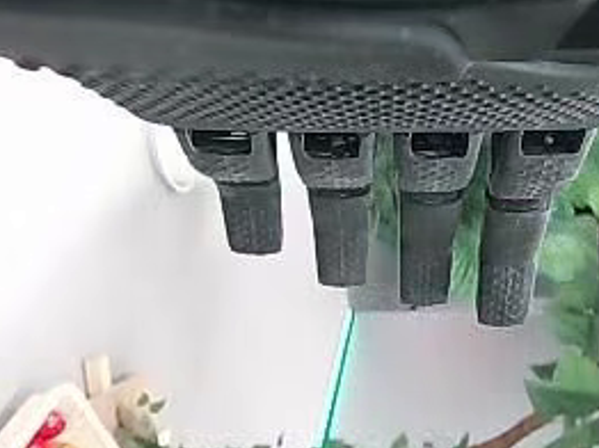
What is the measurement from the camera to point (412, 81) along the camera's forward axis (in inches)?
2.75

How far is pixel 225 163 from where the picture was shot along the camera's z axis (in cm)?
15.3

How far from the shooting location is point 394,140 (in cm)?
13.7

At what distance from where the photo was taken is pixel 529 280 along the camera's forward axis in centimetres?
16.9

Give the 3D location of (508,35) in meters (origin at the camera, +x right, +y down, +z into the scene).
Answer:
(0.018, -0.016, 0.062)

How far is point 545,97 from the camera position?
8.0 cm

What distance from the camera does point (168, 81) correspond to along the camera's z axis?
3.24 inches

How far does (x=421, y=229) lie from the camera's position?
6.33 inches

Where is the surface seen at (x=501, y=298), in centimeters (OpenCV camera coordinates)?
(5.1, 1.8, 17.0)

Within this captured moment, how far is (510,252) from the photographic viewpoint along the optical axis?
16.1 centimetres

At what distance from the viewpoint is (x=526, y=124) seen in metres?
0.098
